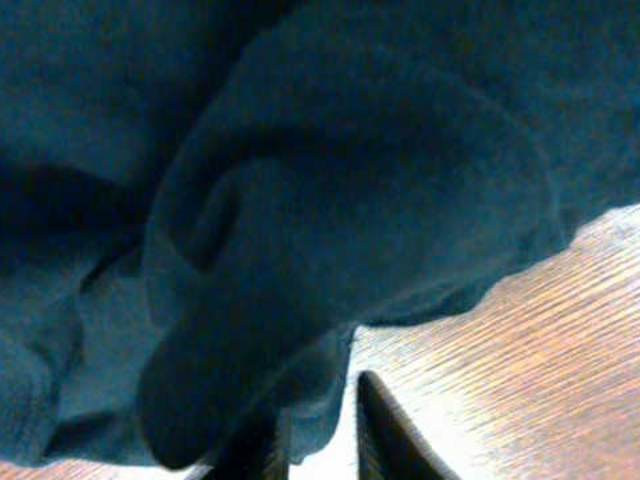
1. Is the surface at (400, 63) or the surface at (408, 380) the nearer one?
The surface at (400, 63).
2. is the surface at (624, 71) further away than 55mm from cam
Yes.
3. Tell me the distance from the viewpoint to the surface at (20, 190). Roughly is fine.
94mm.
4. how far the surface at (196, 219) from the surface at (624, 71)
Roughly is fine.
84mm.
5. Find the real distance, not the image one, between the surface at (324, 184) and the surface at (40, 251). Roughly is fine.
65mm.
